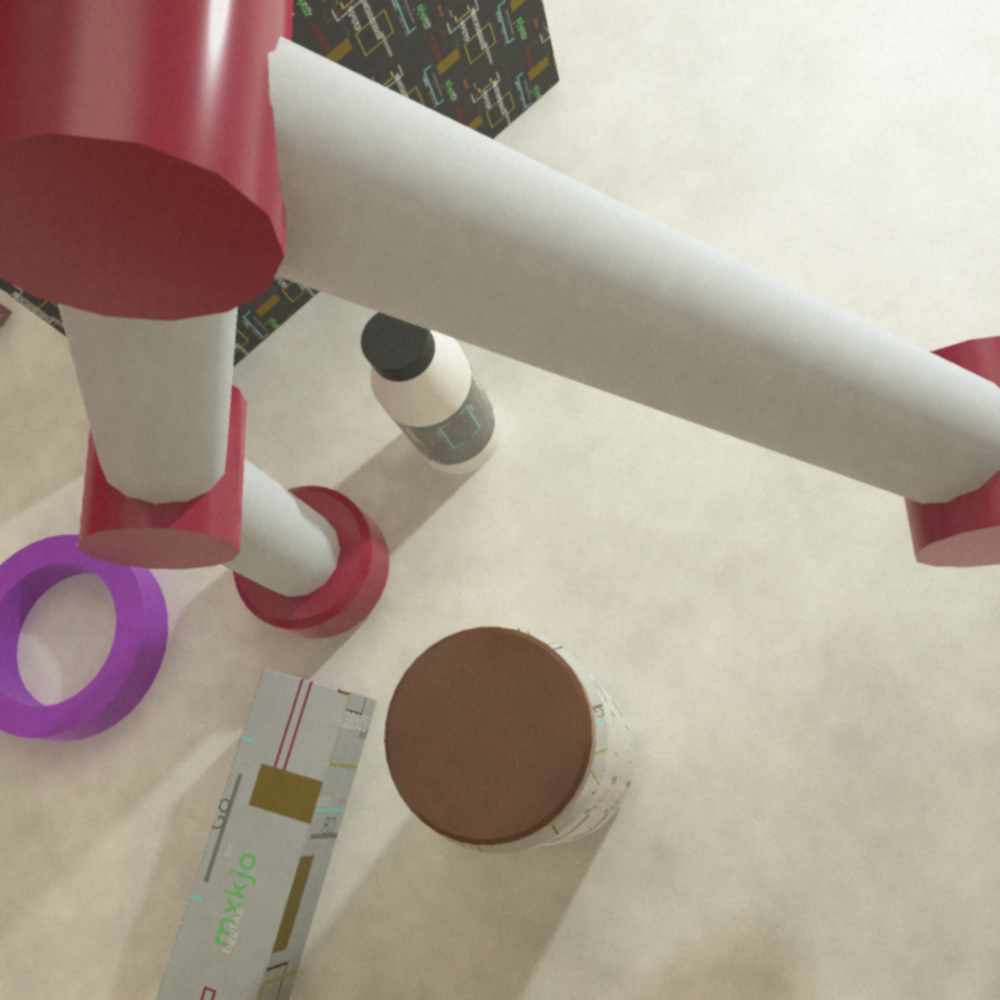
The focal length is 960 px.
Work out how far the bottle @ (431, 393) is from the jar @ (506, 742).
0.171 m
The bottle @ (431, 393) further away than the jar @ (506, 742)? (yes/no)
yes
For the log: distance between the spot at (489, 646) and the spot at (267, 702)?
0.167 m
